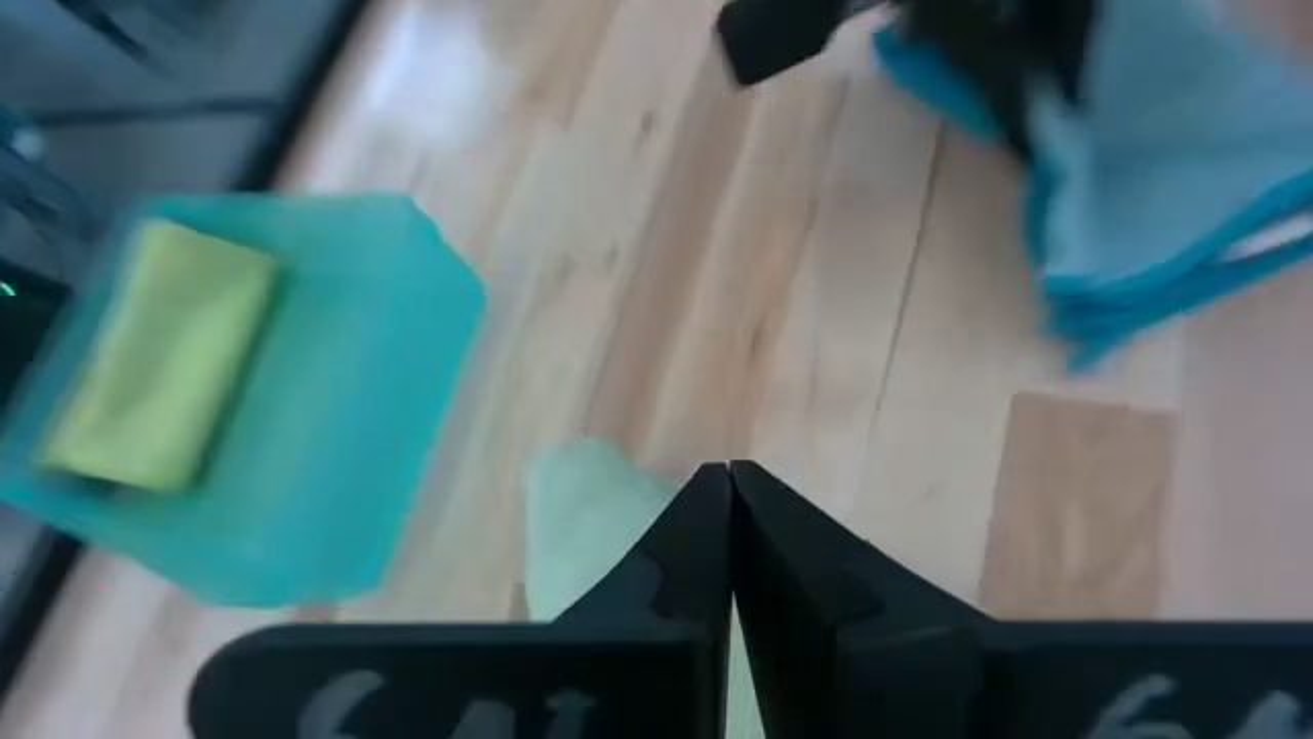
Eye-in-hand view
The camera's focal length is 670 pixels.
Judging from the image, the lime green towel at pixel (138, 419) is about 15 centimetres long.
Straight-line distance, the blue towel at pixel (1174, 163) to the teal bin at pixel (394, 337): 31 centimetres.
